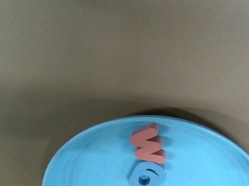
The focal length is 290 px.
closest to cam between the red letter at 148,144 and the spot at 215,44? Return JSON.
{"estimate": "spot at 215,44"}
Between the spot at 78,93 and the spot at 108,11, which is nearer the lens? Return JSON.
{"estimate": "spot at 108,11"}
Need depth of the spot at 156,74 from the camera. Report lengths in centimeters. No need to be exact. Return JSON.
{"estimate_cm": 21}
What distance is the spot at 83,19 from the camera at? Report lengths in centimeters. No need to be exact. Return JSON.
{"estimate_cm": 20}
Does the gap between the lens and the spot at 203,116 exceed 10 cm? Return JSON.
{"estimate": true}
